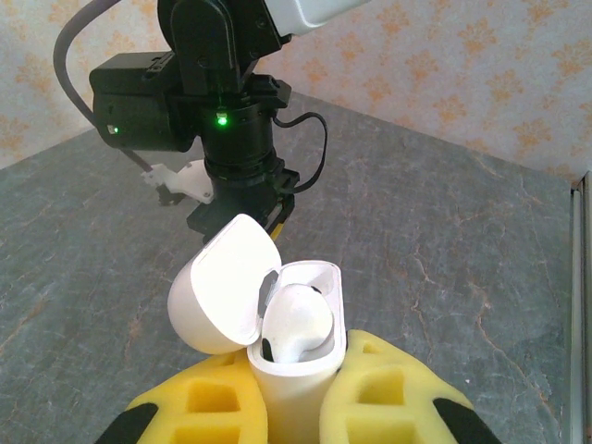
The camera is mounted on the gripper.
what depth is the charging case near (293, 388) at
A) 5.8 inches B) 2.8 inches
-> B
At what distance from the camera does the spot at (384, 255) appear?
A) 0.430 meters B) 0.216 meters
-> A
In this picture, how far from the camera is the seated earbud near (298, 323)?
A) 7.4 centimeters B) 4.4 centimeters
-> A
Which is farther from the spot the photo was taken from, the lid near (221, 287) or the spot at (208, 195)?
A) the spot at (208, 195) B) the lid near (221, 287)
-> A
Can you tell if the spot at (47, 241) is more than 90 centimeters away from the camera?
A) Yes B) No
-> B
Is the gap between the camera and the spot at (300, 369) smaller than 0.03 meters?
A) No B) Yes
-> A
